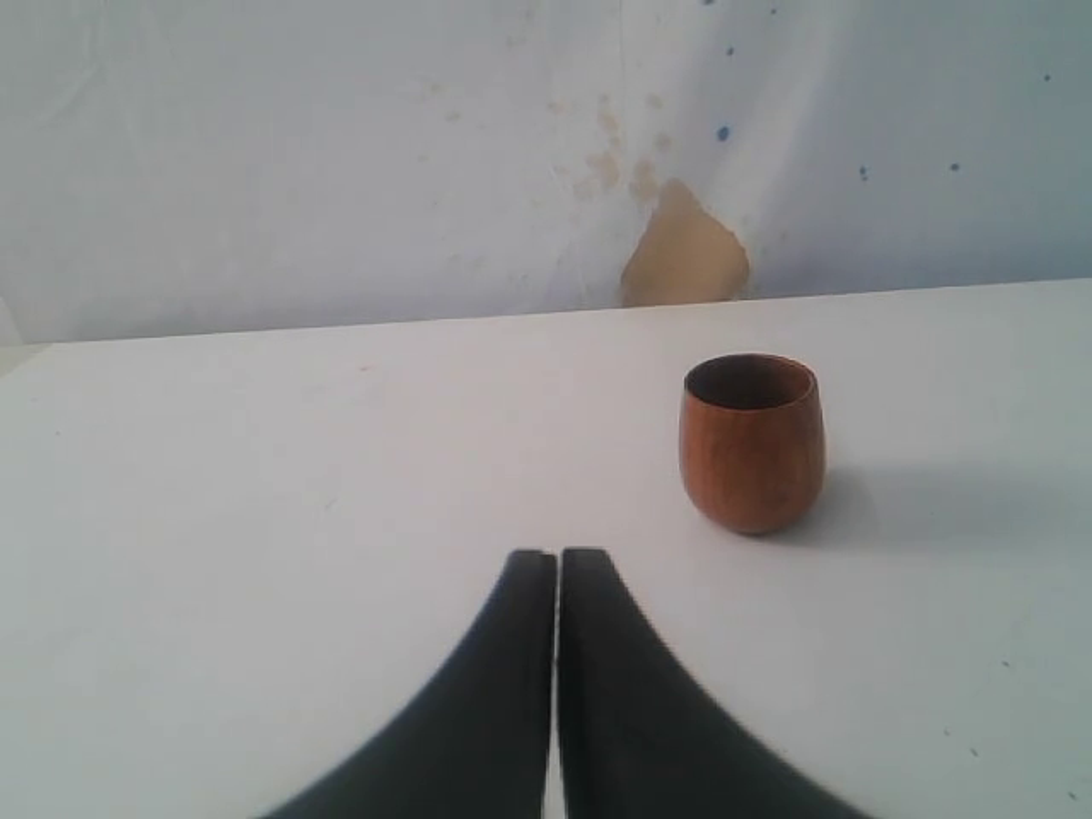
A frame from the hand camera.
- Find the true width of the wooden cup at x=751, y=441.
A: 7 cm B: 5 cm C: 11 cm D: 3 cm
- A
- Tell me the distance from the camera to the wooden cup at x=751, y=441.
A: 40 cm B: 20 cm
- A
